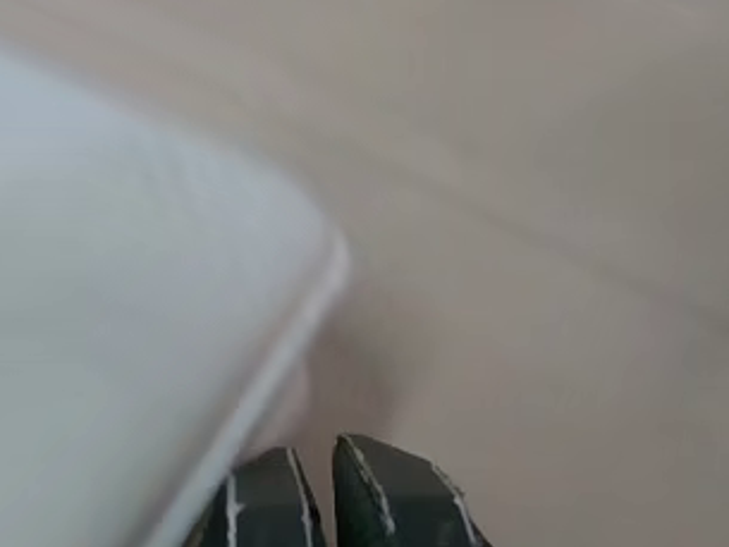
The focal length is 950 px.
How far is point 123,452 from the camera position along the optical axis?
83mm

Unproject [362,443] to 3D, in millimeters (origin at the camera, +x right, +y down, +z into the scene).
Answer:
(0, 15, 81)

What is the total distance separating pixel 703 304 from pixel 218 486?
4.58 inches

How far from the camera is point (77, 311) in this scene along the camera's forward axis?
9.7 cm

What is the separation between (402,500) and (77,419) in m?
0.031

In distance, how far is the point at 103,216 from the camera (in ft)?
0.363

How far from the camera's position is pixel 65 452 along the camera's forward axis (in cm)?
8.1

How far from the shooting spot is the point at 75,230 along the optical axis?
0.107m

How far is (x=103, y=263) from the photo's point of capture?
0.104m

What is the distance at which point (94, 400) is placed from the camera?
87mm

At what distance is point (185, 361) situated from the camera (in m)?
0.094

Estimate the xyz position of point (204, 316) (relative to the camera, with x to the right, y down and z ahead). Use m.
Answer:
(-0.017, 0.005, 0.100)

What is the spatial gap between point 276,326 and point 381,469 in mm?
27

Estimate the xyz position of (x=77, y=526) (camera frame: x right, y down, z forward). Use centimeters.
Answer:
(-2.4, 2.1, 7.5)

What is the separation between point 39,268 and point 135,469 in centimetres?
3.1

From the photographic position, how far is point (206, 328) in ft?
0.325

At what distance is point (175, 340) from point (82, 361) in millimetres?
10
